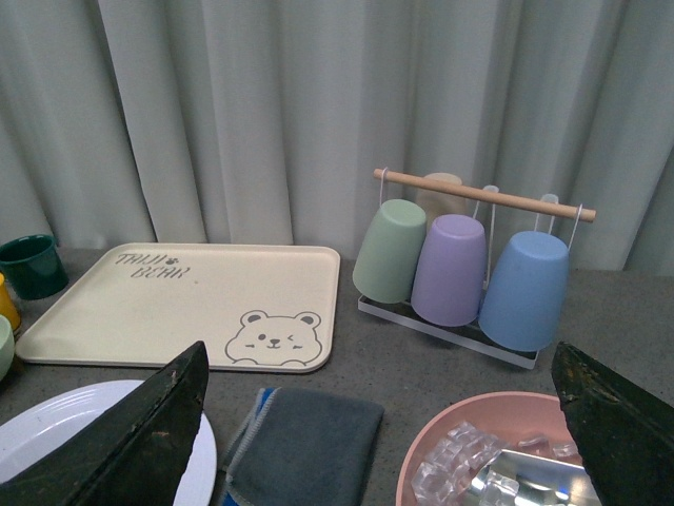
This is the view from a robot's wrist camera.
### Would the plate seen at (43, 427) appear on the left or right if this photo were shown mirrored?
right

### Which edge of the pale green cup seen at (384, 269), left or right as the camera sees it, should a person grab to hold it at the end farthest from the gripper?
right

